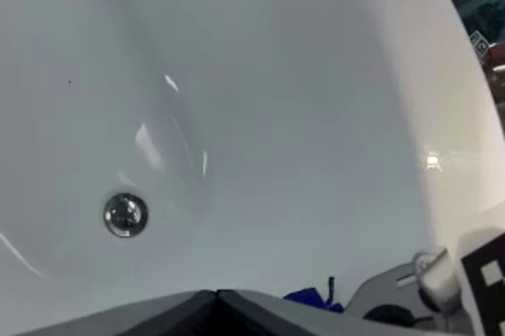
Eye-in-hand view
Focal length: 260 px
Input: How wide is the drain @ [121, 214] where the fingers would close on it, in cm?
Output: 7.0 centimetres.
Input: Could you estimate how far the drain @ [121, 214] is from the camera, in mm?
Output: 374 millimetres.
